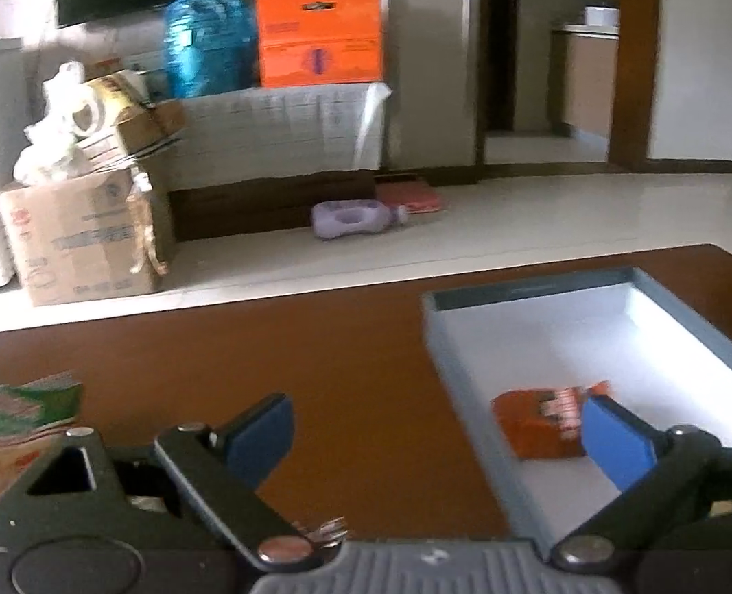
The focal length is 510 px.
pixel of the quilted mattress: no quilted mattress in this image
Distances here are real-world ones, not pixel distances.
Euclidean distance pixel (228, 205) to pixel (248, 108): 13.7 in
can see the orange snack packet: yes
